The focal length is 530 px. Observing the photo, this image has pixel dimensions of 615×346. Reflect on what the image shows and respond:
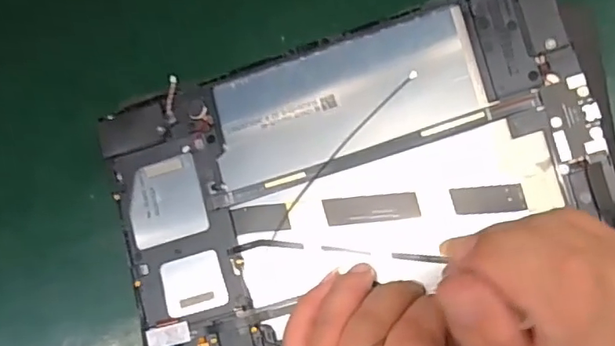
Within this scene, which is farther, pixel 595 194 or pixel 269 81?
pixel 269 81

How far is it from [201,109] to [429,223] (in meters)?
0.130

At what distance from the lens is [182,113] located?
288 mm

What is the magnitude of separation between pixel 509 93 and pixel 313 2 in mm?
126

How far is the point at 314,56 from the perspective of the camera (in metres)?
0.274

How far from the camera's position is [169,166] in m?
0.288

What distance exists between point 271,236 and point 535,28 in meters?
0.160

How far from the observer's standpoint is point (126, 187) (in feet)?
0.963

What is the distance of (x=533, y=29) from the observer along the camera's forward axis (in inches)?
9.52

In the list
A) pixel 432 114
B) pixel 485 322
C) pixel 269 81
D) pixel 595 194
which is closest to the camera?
pixel 485 322

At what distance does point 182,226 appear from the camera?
0.921 ft

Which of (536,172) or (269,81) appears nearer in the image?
(536,172)

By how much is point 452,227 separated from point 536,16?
105mm

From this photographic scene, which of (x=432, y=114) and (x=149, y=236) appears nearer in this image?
(x=432, y=114)

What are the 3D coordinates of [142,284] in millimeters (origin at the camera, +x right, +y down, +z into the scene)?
(-84, 59, 283)

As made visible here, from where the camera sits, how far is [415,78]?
0.845 ft

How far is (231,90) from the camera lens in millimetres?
283

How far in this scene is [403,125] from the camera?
256 mm

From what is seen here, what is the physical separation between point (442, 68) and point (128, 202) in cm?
17.5

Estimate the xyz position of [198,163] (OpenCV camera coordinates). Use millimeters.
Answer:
(-55, -4, 283)

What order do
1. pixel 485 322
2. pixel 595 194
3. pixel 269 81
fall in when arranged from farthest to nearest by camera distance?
1. pixel 269 81
2. pixel 595 194
3. pixel 485 322

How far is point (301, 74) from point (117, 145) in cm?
10.3

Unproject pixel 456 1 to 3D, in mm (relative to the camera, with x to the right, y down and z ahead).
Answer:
(72, -81, 255)
